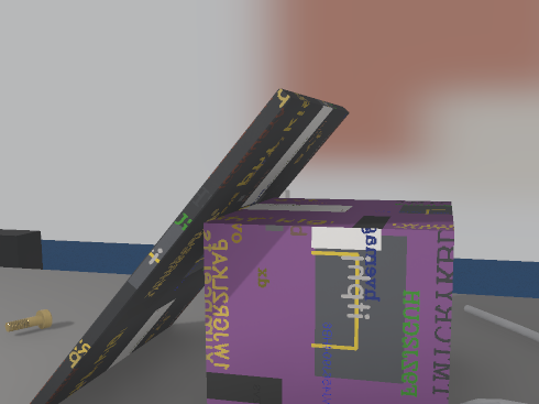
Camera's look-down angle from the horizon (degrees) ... 6°
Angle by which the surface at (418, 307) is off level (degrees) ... 90°
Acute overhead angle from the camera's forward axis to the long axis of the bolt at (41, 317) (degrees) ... 43°
